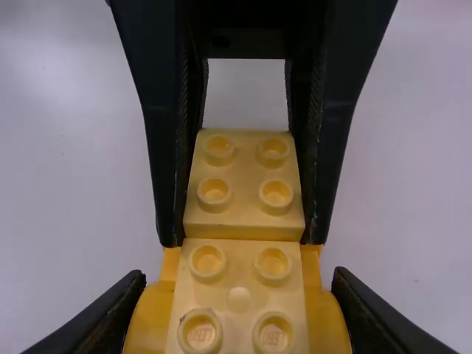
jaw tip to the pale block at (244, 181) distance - 37 mm
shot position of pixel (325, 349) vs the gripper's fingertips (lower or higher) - lower
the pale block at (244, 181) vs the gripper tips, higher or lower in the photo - higher
